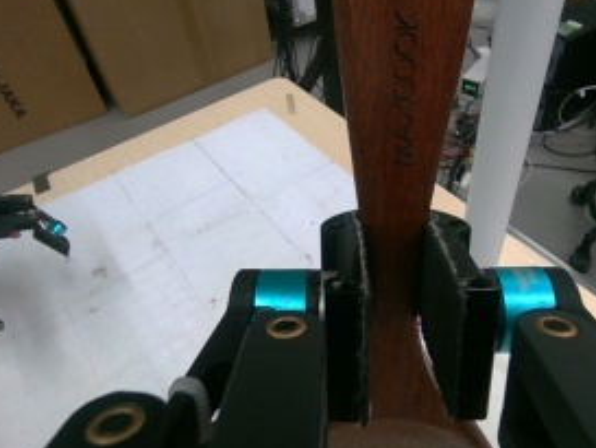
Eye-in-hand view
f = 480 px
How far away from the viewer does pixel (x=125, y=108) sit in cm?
198.9 centimeters

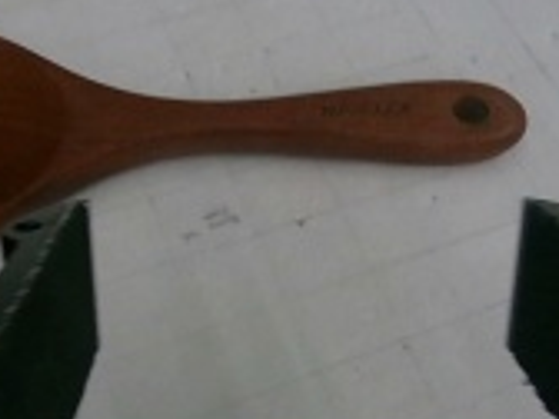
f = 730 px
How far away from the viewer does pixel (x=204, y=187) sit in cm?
19.2 centimeters

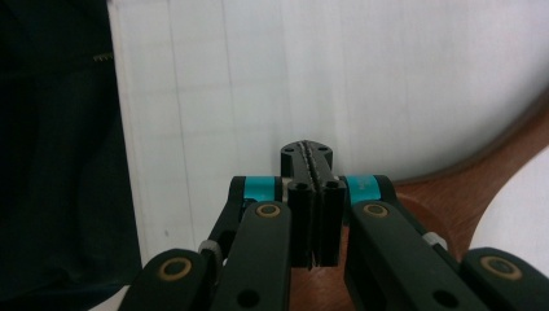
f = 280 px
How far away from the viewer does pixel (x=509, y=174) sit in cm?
10.0 centimeters

